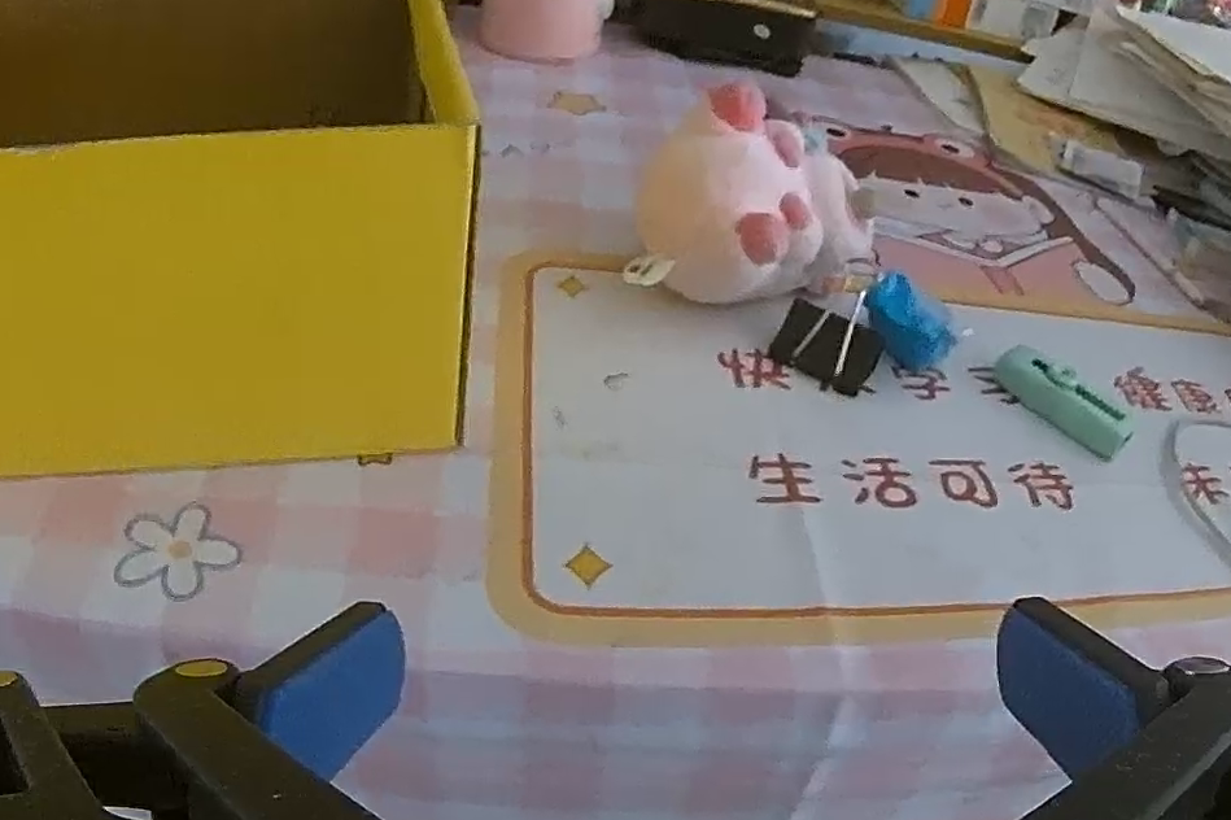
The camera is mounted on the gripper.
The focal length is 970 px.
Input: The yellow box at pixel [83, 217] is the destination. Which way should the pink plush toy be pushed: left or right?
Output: Left
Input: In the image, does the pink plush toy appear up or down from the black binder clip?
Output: Up
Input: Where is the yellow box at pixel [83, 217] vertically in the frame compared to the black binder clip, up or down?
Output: Up
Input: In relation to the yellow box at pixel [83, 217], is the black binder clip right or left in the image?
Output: Right
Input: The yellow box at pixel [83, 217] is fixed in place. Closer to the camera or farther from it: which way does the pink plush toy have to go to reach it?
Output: Closer
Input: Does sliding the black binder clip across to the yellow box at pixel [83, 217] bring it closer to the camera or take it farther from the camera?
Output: Closer
